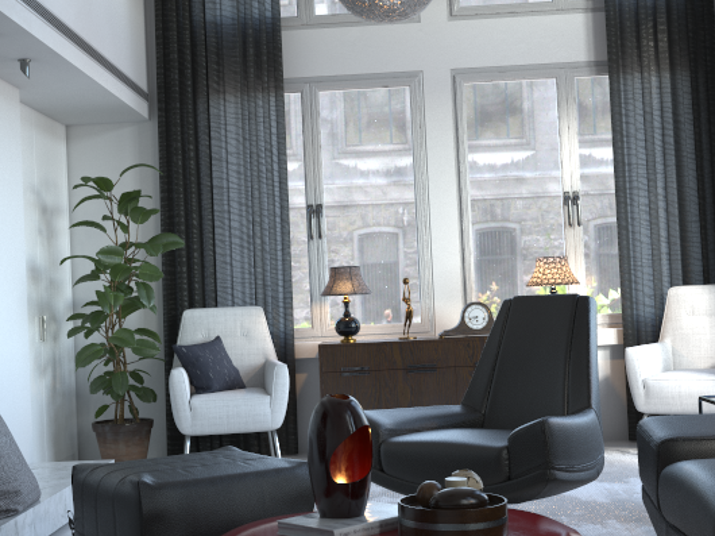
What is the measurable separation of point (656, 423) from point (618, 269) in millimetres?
3111

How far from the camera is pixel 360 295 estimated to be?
6.67 metres

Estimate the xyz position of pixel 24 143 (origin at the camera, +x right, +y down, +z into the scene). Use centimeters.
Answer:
(-167, -62, 594)

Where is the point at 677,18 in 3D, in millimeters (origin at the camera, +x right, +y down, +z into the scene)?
(1733, -1352, 6506)

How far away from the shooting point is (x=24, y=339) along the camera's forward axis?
17.9ft

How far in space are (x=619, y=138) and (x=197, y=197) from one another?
2319mm

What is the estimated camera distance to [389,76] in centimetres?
667

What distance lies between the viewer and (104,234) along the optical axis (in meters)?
6.69

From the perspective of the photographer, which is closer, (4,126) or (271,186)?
(4,126)

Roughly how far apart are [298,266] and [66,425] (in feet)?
5.04

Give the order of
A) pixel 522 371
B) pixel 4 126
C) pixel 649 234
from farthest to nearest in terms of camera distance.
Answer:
1. pixel 649 234
2. pixel 4 126
3. pixel 522 371

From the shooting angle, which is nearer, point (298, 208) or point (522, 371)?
point (522, 371)

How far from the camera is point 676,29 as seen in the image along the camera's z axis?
6.50 m

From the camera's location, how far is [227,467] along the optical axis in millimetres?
3440

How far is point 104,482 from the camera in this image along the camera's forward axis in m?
3.41

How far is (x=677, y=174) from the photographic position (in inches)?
255

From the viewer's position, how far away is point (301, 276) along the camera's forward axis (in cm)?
668

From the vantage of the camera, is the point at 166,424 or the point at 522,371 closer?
the point at 522,371

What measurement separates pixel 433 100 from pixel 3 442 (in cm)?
337

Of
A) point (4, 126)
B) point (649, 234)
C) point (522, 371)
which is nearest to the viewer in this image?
point (522, 371)

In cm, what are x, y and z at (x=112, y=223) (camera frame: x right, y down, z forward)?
(-138, -25, 669)

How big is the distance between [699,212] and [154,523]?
4143 mm

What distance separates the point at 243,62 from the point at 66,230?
136 centimetres
